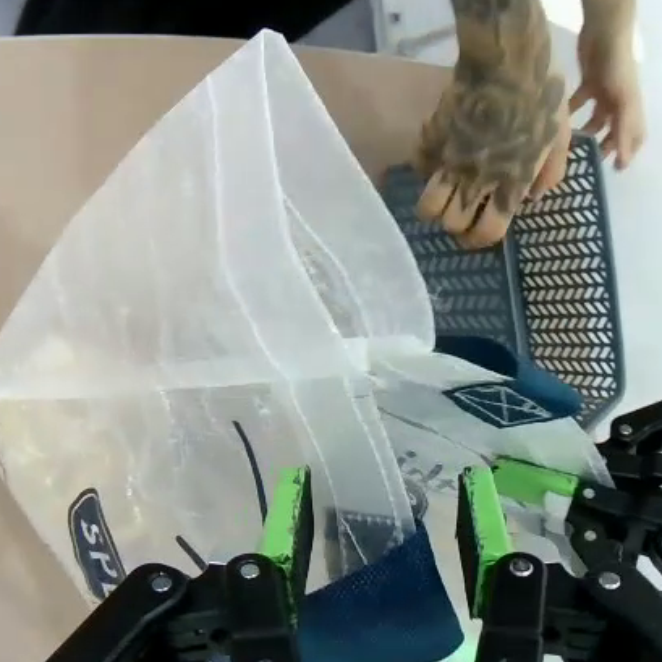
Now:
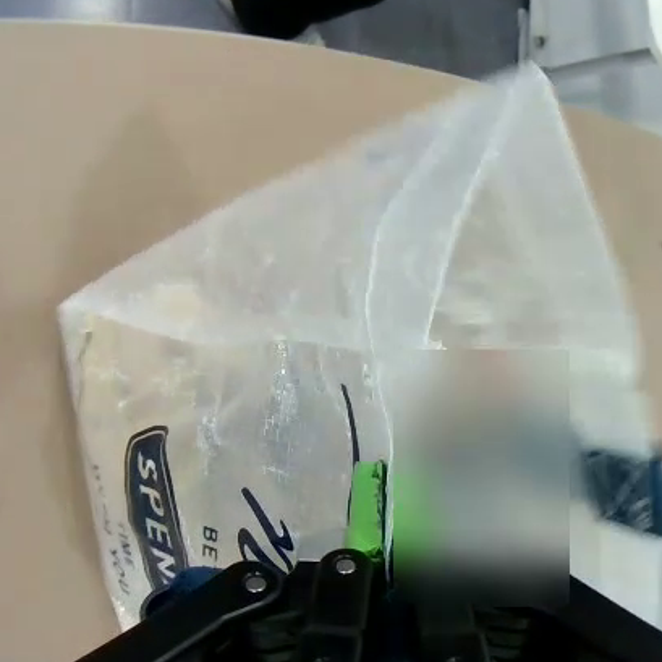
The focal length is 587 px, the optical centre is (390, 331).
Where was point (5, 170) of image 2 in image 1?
out of view
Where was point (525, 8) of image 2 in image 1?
out of view
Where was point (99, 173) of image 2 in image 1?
out of view
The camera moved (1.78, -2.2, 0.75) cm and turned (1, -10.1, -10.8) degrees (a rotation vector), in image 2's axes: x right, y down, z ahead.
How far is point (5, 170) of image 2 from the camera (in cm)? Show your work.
In image 1: out of view, so can't triangulate
Estimated depth ~ 29.4 cm
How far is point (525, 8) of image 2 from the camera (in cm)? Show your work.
In image 1: out of view, so can't triangulate
Estimated depth ~ 169.6 cm
